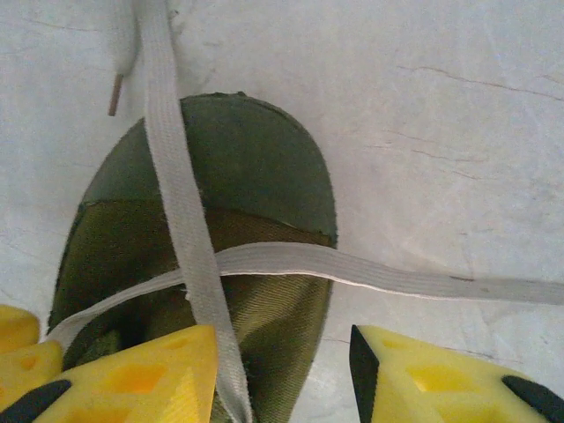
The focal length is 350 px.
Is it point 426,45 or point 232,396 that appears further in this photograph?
point 426,45

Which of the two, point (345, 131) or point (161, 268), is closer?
point (161, 268)

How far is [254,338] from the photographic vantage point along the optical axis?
0.374ft

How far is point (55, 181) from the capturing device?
0.154 m

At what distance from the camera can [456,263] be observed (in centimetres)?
14.7

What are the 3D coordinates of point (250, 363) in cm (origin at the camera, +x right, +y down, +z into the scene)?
(-0.9, 5.0, 11.4)

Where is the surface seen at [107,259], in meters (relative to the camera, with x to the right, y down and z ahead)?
(-0.058, 0.016, 0.117)

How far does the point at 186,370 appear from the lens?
0.068 metres

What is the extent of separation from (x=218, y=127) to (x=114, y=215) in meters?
0.047

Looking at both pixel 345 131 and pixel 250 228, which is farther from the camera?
pixel 345 131

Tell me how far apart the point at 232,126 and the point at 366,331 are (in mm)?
70

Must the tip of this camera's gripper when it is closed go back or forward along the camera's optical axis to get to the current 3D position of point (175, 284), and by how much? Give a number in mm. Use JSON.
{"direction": "forward", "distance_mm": 17}

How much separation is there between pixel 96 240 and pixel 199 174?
0.147 feet

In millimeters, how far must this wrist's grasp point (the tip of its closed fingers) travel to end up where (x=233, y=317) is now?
22

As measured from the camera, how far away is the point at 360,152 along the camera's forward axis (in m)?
0.142

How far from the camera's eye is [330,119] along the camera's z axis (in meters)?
0.141

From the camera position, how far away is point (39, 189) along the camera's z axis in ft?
0.509

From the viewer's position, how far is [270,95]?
0.141m

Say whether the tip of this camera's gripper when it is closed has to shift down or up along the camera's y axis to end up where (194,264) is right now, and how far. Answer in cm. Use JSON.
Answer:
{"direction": "up", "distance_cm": 2.0}

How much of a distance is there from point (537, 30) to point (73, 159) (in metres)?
0.195

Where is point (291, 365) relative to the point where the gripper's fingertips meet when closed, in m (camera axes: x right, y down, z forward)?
(0.003, 0.018, 0.028)

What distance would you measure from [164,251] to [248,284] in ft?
0.096

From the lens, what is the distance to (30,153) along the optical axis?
153 mm

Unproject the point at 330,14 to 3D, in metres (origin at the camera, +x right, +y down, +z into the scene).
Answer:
(0.021, -0.078, 0.135)
